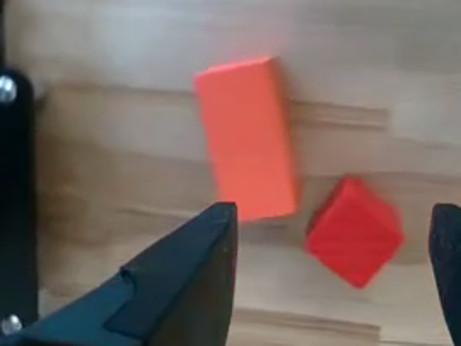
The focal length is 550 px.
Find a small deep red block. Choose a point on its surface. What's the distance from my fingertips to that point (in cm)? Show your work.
Where the fingertips would meet: at (344, 231), depth ≈ 11.0 cm
Small deep red block: at (355, 234), depth ≈ 21.5 cm
Forward = object depth - fingertip depth = 21.5 - 11.0 = 10.5 cm
Right of the fingertips ≈ 1.4 cm
Down from the fingertips ≈ 2.0 cm
Total distance = √(forward² + right² + down²) = √(10.5² + 1.4² + 2.0²) = 10.8 cm
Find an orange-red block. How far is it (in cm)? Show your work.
Pixel: (239, 87)
Edge pixels: (233, 63), (262, 218)
Apparent span = √((262 - 233)² + (218 - 63)²) = 158 px
Physical span ≈ 5.9 cm
Distance from the camera = focal length × physical span / apparent span = 550 × 5.9 / 158 = 20.5 cm
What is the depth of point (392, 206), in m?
0.234
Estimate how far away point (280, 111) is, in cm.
20.7
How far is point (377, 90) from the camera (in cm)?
22.3
